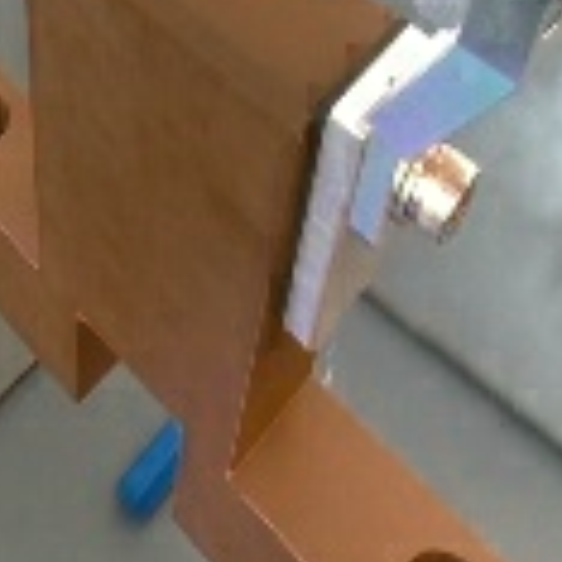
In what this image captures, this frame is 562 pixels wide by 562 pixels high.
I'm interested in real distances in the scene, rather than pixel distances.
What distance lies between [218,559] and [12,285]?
80mm

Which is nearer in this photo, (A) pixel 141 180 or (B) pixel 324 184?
(B) pixel 324 184

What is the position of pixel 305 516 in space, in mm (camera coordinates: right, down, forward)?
(5, 39, 168)

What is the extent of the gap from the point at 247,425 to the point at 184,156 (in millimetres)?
50

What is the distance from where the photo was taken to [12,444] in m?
0.43

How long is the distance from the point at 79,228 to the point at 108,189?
0.71 inches

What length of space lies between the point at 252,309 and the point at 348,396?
351 millimetres

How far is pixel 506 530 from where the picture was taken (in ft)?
1.48

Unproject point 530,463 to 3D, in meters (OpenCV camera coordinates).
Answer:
(0.145, 0.082, 0.477)

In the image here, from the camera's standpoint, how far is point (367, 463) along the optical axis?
180 millimetres

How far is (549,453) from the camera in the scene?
1.582 ft

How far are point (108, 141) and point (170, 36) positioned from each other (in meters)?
0.03

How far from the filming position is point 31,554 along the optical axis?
0.39 meters

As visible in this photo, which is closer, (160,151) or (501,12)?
(501,12)

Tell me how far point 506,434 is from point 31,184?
0.36 metres

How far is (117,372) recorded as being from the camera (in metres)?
0.46

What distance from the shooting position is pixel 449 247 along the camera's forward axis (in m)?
0.50

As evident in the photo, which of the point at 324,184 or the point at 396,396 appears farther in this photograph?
the point at 396,396

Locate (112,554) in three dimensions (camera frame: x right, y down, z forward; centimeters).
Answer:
(-9.2, 11.4, 40.3)

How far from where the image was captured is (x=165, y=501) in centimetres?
42.4

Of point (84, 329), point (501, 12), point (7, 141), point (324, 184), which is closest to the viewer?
point (501, 12)

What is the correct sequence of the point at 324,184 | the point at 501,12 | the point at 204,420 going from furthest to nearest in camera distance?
the point at 204,420
the point at 324,184
the point at 501,12

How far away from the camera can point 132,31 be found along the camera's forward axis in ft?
0.42
